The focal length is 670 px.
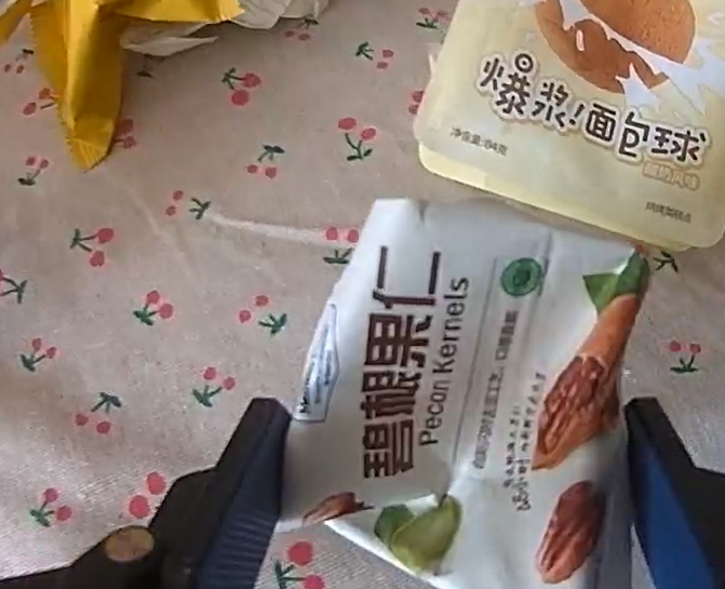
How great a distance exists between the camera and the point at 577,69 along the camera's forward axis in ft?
0.57

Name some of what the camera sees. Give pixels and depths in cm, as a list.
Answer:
- white foil pecan-kernel snack bag [481, 399]: 10.8 cm
- cherry-print tablecloth [103, 388]: 17.6 cm

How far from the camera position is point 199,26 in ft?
0.70

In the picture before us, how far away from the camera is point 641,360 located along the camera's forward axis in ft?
0.57

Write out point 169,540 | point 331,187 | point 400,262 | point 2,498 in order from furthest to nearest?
point 331,187 → point 2,498 → point 400,262 → point 169,540

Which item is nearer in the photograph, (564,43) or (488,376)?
(488,376)

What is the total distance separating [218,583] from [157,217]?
0.14 m

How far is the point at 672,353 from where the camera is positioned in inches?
6.81

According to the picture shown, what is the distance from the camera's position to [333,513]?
0.374ft

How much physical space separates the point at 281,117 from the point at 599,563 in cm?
16.8

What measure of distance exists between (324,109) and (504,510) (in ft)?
0.49

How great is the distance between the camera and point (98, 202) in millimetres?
201

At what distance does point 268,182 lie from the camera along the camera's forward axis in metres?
0.20

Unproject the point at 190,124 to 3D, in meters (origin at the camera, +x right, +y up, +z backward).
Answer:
(-0.058, 0.055, -0.212)

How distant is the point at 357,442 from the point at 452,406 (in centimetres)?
1.7

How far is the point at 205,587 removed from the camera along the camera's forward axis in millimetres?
77

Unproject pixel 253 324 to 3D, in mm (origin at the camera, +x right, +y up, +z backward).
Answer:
(-30, -8, -183)
